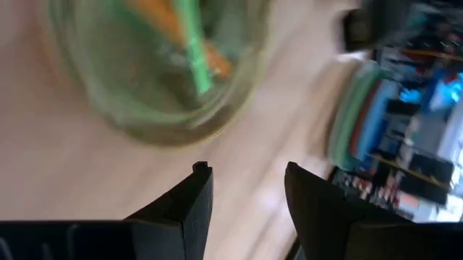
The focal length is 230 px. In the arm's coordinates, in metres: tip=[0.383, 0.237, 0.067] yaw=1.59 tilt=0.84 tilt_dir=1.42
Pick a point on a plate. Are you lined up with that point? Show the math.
Plate: pixel (160, 65)
Spot straight below the gripper: (155, 120)
Error right in the picture ≈ 0.010 m
Error up in the picture ≈ 0.036 m
Picture right, in the arm's axes = (cos(yaw), sin(yaw)) = (cos(1.59), sin(1.59)) = (-0.019, 1.000)
Picture up, in the arm's axes = (-sin(yaw), cos(yaw)) = (-1.000, -0.019)
Move = error right × picture right + error up × picture up = 0.010 × (-0.019, 1.000) + 0.036 × (-1.000, -0.019) = (-0.036, 0.009) m
New position = tip + move = (0.383, 0.237) + (-0.036, 0.009) = (0.347, 0.246) m
Length of the move = √((-0.036)² + 0.009²) = 0.037 m
Lined up (within 0.02 m)? 0.037 ≥ 0.02, so no
